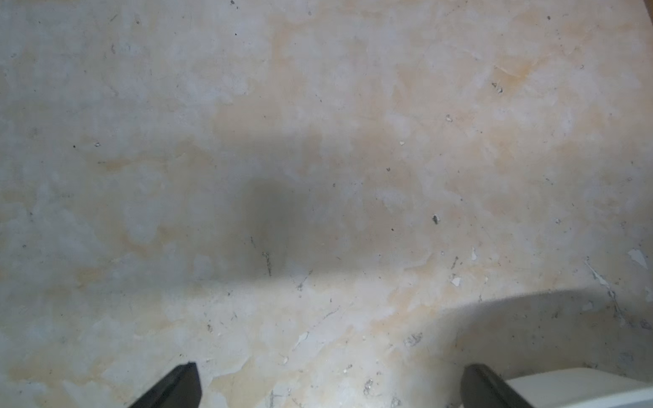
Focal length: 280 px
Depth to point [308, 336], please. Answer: That's 0.193 meters.
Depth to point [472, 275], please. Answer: That's 0.208 meters.
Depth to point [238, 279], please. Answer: That's 0.197 meters.
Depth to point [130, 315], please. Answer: That's 0.189 meters.
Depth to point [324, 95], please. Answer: That's 0.229 meters.
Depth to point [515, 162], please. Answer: That's 0.228 meters.
